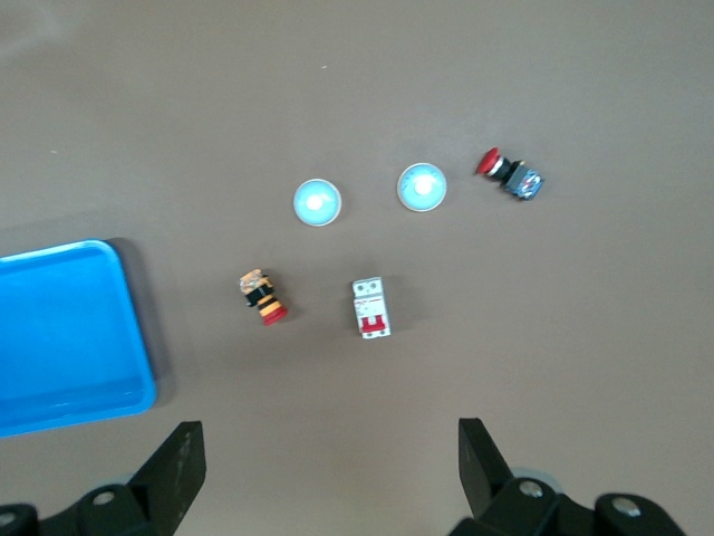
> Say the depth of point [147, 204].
24.2 inches
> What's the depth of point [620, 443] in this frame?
24.5 inches
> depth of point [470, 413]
24.9 inches
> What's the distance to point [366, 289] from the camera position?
22.4 inches
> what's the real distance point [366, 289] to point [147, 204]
13.3 inches
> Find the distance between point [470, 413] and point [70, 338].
24.1 inches
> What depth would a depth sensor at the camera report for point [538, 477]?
25.2 inches
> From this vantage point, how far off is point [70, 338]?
25.7 inches
